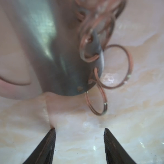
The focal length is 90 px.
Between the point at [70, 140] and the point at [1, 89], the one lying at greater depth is the point at [70, 140].
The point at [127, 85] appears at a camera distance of 76 millimeters.
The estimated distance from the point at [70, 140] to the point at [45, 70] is 92 millimeters.
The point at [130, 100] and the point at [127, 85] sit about 19 millimeters from each other.
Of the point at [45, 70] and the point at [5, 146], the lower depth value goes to the point at [45, 70].
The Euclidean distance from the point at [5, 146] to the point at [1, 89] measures 83 millimeters.
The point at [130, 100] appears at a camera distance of 87 millimeters.
